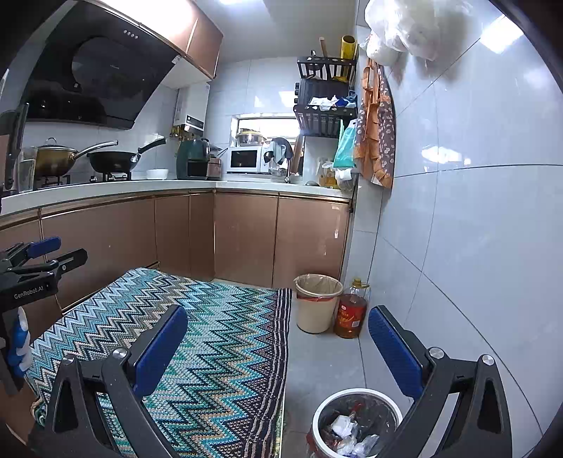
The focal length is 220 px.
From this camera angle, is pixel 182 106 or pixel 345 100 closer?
pixel 345 100

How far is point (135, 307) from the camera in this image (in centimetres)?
48.3

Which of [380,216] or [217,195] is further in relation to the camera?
[217,195]

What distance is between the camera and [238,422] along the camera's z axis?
0.777ft

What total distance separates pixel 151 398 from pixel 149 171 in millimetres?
1423

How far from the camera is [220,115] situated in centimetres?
180.8

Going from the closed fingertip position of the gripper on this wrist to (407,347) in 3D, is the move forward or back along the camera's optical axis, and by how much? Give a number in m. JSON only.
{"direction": "back", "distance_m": 0.057}

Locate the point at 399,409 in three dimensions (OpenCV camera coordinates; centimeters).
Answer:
(33.4, 45.3, 39.4)

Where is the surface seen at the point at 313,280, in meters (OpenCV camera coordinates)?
(0.214, 0.214, 1.288)

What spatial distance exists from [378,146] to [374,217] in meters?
0.38

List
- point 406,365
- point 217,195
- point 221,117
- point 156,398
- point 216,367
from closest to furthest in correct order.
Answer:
point 406,365
point 156,398
point 216,367
point 217,195
point 221,117

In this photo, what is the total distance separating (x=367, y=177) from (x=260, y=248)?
817 millimetres

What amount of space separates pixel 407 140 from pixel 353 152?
1.017 feet

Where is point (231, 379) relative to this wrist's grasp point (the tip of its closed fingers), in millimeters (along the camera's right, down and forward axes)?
(-84, 201, 195)

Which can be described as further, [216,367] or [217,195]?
[217,195]

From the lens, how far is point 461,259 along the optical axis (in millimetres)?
342

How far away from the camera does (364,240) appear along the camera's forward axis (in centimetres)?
112.8

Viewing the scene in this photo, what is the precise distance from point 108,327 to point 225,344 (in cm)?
30.0

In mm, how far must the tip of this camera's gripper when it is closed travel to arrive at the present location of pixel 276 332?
374

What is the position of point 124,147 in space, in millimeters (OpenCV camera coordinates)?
(-1043, -658, 1079)

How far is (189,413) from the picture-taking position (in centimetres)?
23.6

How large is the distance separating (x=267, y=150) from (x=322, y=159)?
52.6cm

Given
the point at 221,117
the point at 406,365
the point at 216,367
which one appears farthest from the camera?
the point at 221,117

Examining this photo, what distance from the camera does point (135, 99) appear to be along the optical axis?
34.56 inches

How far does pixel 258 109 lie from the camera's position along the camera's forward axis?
175.7 cm

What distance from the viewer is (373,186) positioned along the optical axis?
1038 millimetres

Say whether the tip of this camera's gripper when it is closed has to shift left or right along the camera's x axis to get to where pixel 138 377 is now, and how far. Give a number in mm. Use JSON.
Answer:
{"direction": "left", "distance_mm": 54}
